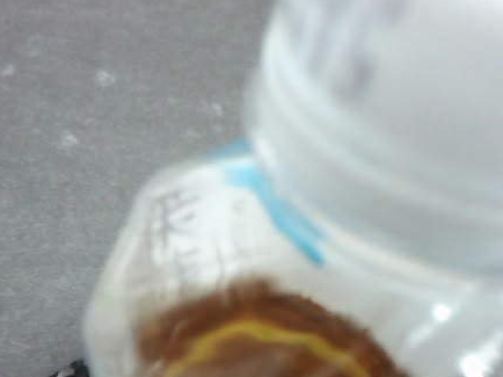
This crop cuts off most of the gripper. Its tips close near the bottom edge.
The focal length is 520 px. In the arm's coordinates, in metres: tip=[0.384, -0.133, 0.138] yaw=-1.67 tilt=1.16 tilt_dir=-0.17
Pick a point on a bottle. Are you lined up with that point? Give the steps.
Bottle: pixel (332, 326)
Going straight down, the gripper lands: below the picture
Offset right in the picture ≈ 0.053 m
Offset up in the picture ≈ 0.092 m
Picture right, in the arm's axes = (cos(yaw), sin(yaw)) = (cos(-1.67), sin(-1.67)) = (-0.099, -0.995)
Picture up, in the arm's axes = (-sin(yaw), cos(yaw)) = (0.995, -0.099)
Move = offset right · picture right + offset up · picture up = 0.053 · (-0.099, -0.995) + 0.092 · (0.995, -0.099) = (0.086, -0.062) m
Target = tip + move = (0.384, -0.133) + (0.086, -0.062) = (0.470, -0.195) m
Distance to move = √(0.086² + (-0.062)²) = 0.106 m
Lined up (within 0.02 m)? 0.106 ≥ 0.02, so no
